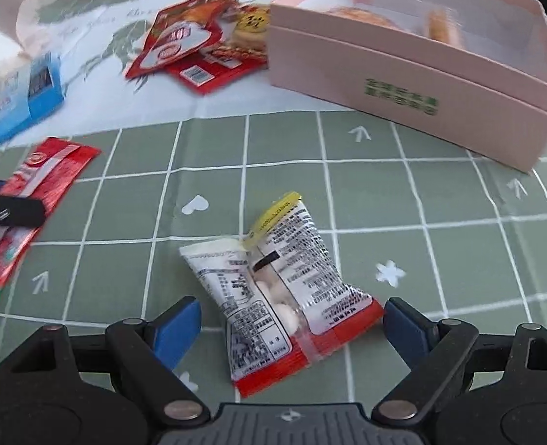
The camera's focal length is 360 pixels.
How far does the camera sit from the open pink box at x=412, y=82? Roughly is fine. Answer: 197 millimetres
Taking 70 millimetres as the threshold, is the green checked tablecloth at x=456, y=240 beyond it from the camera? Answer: Yes
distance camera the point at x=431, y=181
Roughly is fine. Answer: 194 millimetres
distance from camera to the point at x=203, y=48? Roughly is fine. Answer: 267 millimetres
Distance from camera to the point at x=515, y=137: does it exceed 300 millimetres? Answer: No
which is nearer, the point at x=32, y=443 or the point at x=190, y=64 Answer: The point at x=32, y=443
